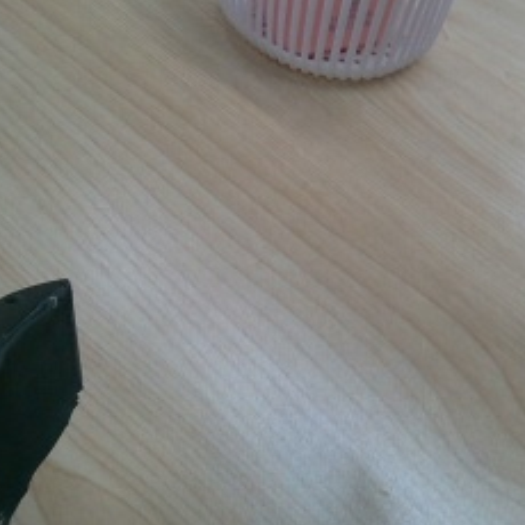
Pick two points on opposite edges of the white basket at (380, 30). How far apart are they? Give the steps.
True size ≈ 9.1 cm
Edges: (247, 37), (434, 37)
Apparent size = 434 - 247 = 187 px
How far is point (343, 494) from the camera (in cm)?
14.9
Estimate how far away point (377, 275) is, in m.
0.19
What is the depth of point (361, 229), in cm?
20.1
